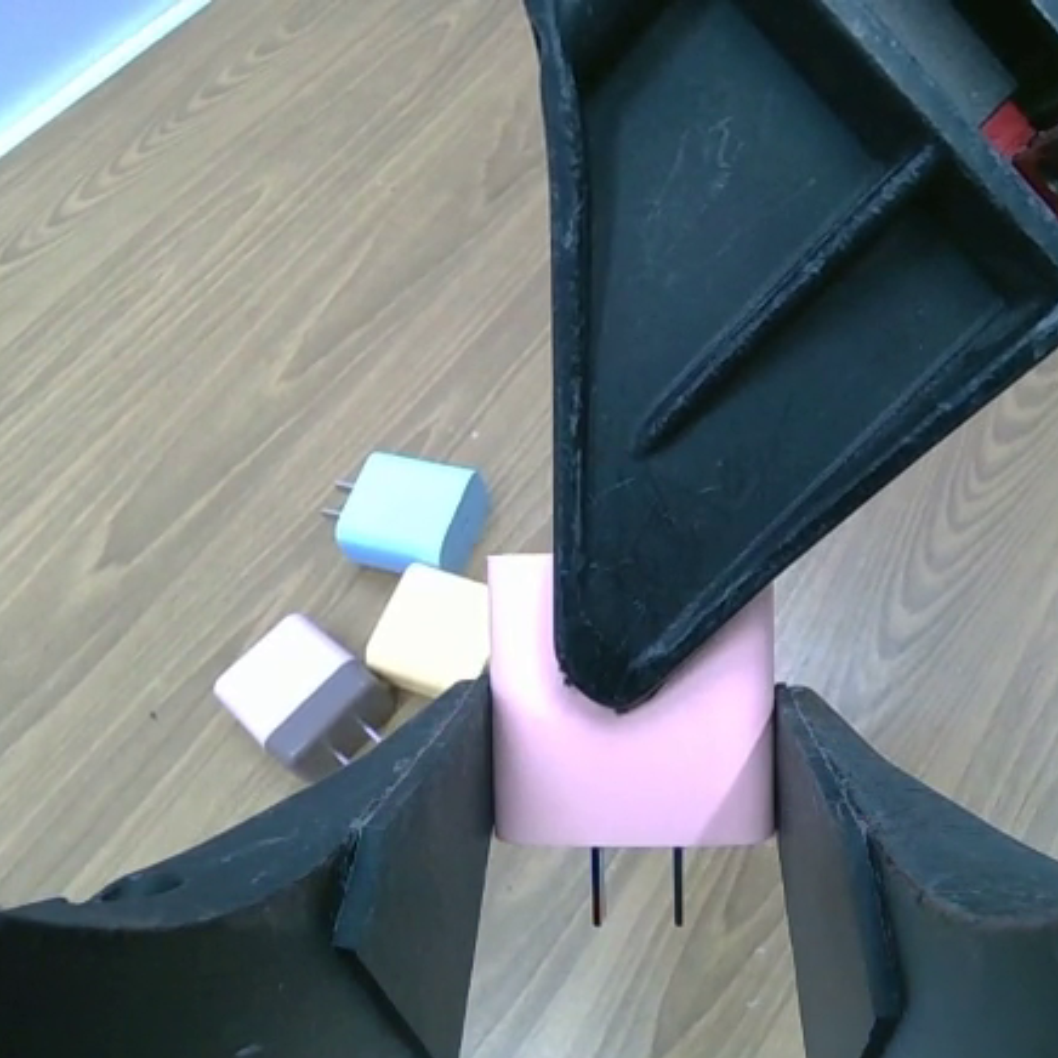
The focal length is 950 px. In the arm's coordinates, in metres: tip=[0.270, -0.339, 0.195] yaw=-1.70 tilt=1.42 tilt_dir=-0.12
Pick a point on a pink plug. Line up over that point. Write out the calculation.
Pink plug: at (632, 731)
Spot straight below the gripper: (636, 699)
Gap right in the picture ≈ 0.000 m
Gap up in the picture ≈ -0.011 m
Picture right, in the arm's axes = (cos(yaw), sin(yaw)) = (cos(-1.70), sin(-1.70)) = (-0.129, -0.992)
Picture up, in the arm's axes = (-sin(yaw), cos(yaw)) = (0.992, -0.129)
Move = gap right × picture right + gap up × picture up = 0.000 × (-0.129, -0.992) + (-0.011) × (0.992, -0.129) = (-0.011, 0.001) m
Target = tip + move = (0.270, -0.339) + (-0.011, 0.001) = (0.259, -0.338) m
Length of the move = √((-0.011)² + 0.001²) = 0.011 m
Lined up to begin with (within 0.02 m)? 0.011 < 0.02, so yes
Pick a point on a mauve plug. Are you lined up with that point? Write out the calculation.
Mauve plug: at (299, 692)
Spot straight below the gripper: (636, 699)
Gap right in the picture ≈ -0.128 m
Gap up in the picture ≈ 0.071 m
Picture right, in the arm's axes = (cos(yaw), sin(yaw)) = (cos(-1.70), sin(-1.70)) = (-0.129, -0.992)
Picture up, in the arm's axes = (-sin(yaw), cos(yaw)) = (0.992, -0.129)
Move = gap right × picture right + gap up × picture up = -0.128 × (-0.129, -0.992) + 0.071 × (0.992, -0.129) = (0.087, 0.118) m
Target = tip + move = (0.270, -0.339) + (0.087, 0.118) = (0.357, -0.221) m
Length of the move = √(0.087² + 0.118²) = 0.147 m
Lined up (within 0.02 m)? 0.147 ≥ 0.02, so no
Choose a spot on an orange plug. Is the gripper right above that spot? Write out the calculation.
Orange plug: at (430, 632)
Spot straight below the gripper: (636, 699)
Gap right in the picture ≈ -0.086 m
Gap up in the picture ≈ 0.092 m
Picture right, in the arm's axes = (cos(yaw), sin(yaw)) = (cos(-1.70), sin(-1.70)) = (-0.129, -0.992)
Picture up, in the arm's axes = (-sin(yaw), cos(yaw)) = (0.992, -0.129)
Move = gap right × picture right + gap up × picture up = -0.086 × (-0.129, -0.992) + 0.092 × (0.992, -0.129) = (0.102, 0.073) m
Target = tip + move = (0.270, -0.339) + (0.102, 0.073) = (0.372, -0.266) m
Length of the move = √(0.102² + 0.073²) = 0.125 m
Lined up (within 0.02 m)? 0.125 ≥ 0.02, so no
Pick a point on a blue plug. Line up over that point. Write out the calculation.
Blue plug: at (413, 510)
Spot straight below the gripper: (636, 699)
Gap right in the picture ≈ -0.097 m
Gap up in the picture ≈ 0.141 m
Picture right, in the arm's axes = (cos(yaw), sin(yaw)) = (cos(-1.70), sin(-1.70)) = (-0.129, -0.992)
Picture up, in the arm's axes = (-sin(yaw), cos(yaw)) = (0.992, -0.129)
Move = gap right × picture right + gap up × picture up = -0.097 × (-0.129, -0.992) + 0.141 × (0.992, -0.129) = (0.152, 0.078) m
Target = tip + move = (0.270, -0.339) + (0.152, 0.078) = (0.422, -0.261) m
Length of the move = √(0.152² + 0.078²) = 0.171 m
Lined up to begin with (within 0.02 m)? 0.171 ≥ 0.02, so no
